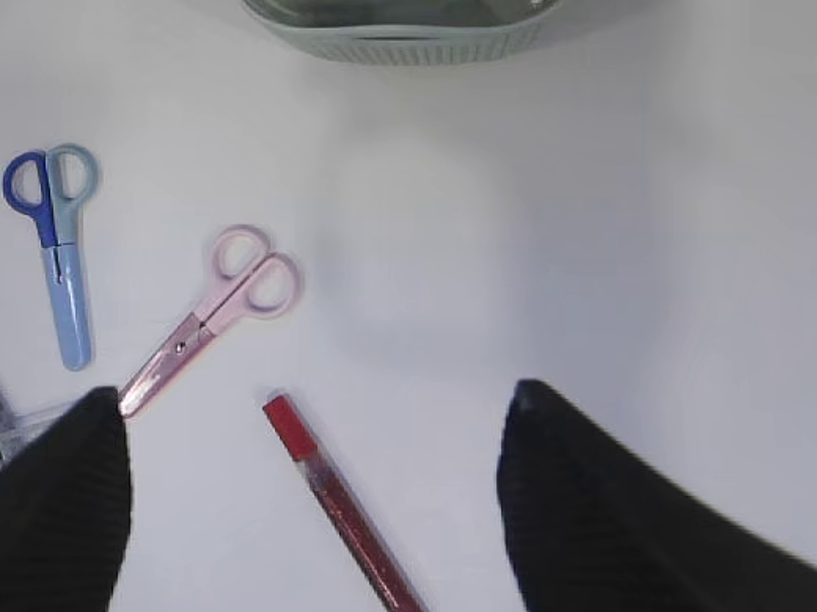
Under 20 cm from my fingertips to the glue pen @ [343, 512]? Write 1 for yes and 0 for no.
0

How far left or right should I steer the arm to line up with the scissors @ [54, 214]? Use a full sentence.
The left-right offset of the scissors @ [54, 214] with respect to the end effector is 13.5 cm left.

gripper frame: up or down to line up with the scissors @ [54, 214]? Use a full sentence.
In the gripper's frame, pointing straight at the scissors @ [54, 214] requires the gripper to move down.

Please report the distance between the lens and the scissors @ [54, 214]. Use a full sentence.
The depth of the scissors @ [54, 214] is 42.4 cm.

